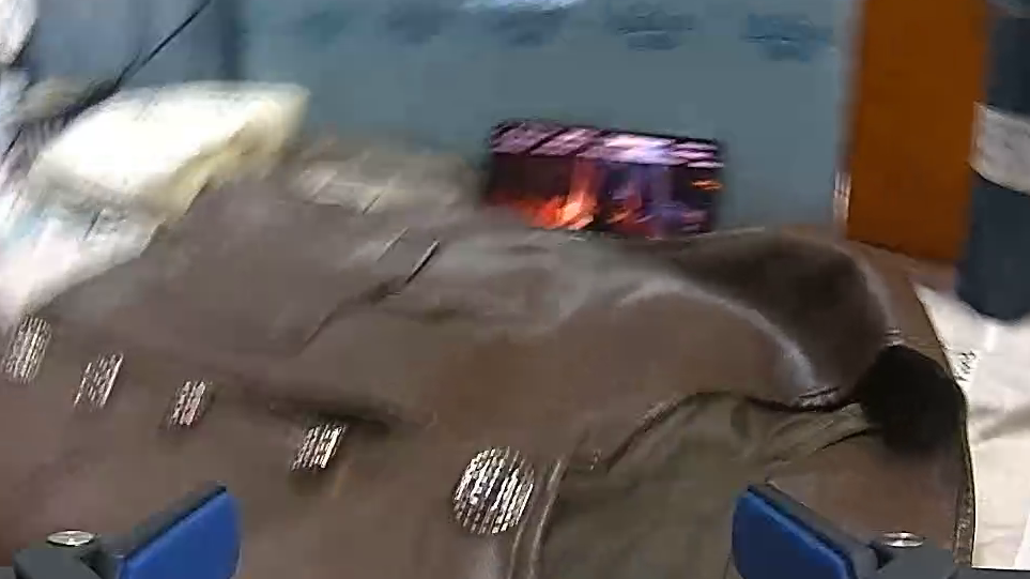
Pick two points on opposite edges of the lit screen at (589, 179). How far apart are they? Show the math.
Physical size: about 16.2 cm
Edges: (483, 169), (721, 193)
Apparent size = sqrt((721 - 483)^2 + (193 - 169)^2) = 239 px
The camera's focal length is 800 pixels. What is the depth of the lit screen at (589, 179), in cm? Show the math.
Depth = focal length * physical size / apparent size = 800 * 16.2 / 239 = 54.2 cm
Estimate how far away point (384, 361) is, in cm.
31.3
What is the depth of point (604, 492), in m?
0.242
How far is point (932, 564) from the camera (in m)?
0.079
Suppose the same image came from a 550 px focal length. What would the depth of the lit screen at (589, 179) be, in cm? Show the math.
Depth = focal length * physical size / apparent size = 550 * 16.2 / 239 = 37.3 cm
